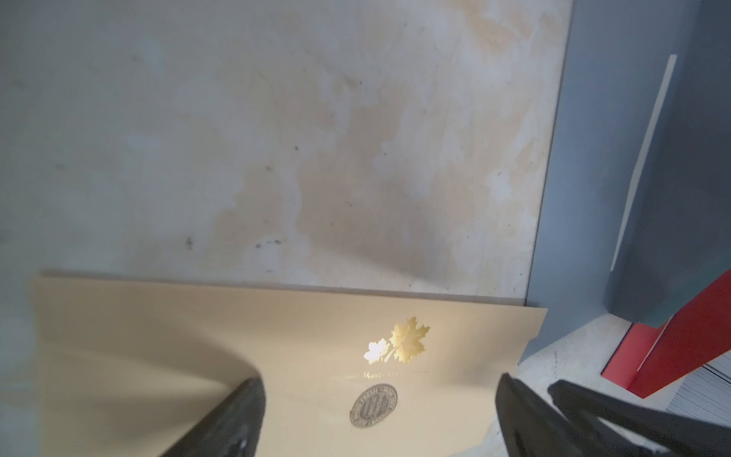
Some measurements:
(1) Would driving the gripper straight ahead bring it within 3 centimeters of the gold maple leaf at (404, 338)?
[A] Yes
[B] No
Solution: [A]
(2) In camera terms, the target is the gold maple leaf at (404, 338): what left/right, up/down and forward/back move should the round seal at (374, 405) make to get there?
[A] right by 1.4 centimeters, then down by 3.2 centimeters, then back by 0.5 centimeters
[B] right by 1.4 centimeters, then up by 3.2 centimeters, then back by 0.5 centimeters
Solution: [B]
